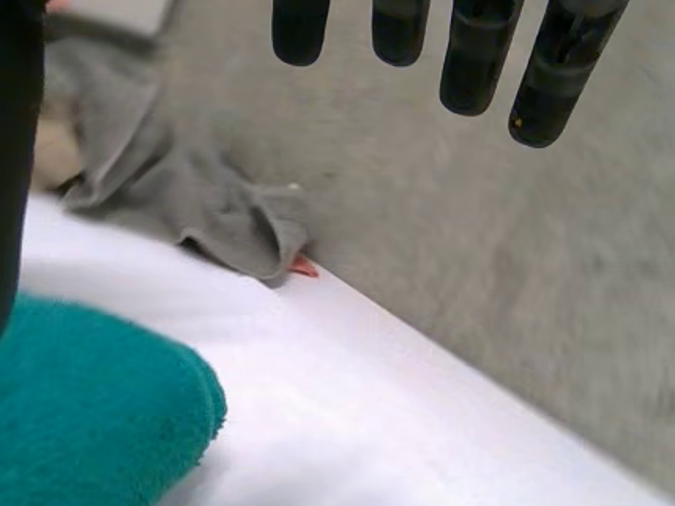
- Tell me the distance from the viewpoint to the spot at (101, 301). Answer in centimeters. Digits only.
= 39.2
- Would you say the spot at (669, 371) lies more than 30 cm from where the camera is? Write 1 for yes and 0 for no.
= 1
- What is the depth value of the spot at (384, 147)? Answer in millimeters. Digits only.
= 723
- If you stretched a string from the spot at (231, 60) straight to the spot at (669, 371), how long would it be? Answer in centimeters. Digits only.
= 63.2
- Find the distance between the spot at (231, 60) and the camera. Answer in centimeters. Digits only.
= 84.5
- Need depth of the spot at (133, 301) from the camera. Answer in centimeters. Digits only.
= 41.4
